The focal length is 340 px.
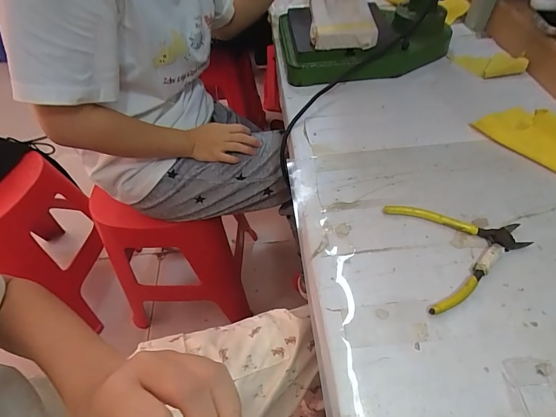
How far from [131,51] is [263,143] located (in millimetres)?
254

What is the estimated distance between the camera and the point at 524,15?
62.0 centimetres

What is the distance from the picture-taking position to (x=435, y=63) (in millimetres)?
630

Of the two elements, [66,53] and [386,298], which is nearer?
[386,298]

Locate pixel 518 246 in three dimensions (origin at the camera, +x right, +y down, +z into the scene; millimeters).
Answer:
(266, 42, 360)

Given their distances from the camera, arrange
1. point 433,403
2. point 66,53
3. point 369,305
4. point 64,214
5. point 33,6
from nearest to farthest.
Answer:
point 433,403 < point 369,305 < point 33,6 < point 66,53 < point 64,214

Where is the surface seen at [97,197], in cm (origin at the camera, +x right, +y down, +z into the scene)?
(-36.6, -2.2, 70.4)

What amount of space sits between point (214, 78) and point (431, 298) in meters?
1.275

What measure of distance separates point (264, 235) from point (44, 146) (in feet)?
2.365

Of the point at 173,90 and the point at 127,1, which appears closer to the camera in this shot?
the point at 127,1

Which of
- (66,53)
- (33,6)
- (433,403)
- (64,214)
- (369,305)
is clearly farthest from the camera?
(64,214)

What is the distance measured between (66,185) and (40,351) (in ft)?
2.640

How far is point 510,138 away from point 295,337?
0.438 metres

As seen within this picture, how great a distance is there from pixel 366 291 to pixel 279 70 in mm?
422

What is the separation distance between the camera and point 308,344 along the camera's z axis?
509 millimetres

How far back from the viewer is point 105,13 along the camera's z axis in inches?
16.73

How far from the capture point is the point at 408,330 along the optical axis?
0.313 metres

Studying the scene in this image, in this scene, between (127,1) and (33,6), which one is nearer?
(33,6)

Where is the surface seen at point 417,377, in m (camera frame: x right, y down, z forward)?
(0.123, 0.148, 0.288)

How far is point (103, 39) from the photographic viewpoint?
1.461ft

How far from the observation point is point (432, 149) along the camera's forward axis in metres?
0.472

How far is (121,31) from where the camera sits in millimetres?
467

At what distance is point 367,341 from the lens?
1.013ft
